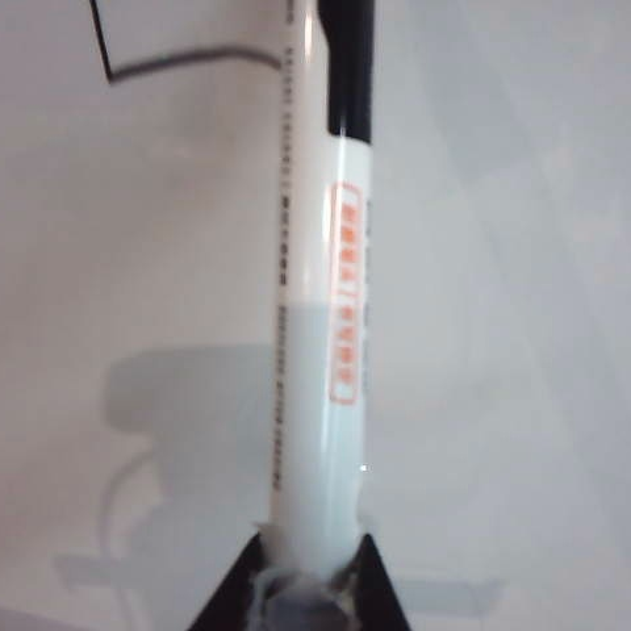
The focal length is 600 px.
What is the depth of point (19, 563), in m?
0.311
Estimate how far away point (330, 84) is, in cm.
8.7
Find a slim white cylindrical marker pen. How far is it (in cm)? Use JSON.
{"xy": [312, 538], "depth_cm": 9.0}
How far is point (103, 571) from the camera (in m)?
0.300
